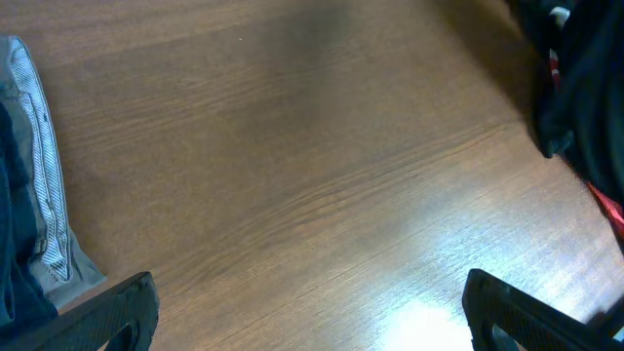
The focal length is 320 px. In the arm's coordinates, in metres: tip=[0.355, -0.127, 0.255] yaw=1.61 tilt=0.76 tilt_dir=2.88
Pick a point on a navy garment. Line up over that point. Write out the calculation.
Navy garment: at (26, 310)
Going straight down, the gripper lands at: (245, 267)
Error right in the picture: about -0.164 m
Error up in the picture: about -0.031 m
Picture right, in the arm's axes = (cos(yaw), sin(yaw)) = (cos(1.61), sin(1.61)) = (-0.039, 0.999)
Picture up, in the arm's axes = (-sin(yaw), cos(yaw)) = (-0.999, -0.039)
Move = error right * picture right + error up * picture up = -0.164 * (-0.039, 0.999) + (-0.031) * (-0.999, -0.039) = (0.037, -0.163) m
New position = tip + move = (0.355, -0.127) + (0.037, -0.163) = (0.392, -0.290) m
Length of the move = sqrt(0.037^2 + (-0.163)^2) = 0.167 m
Lined up already (within 0.02 m)? 0.167 >= 0.02, so no
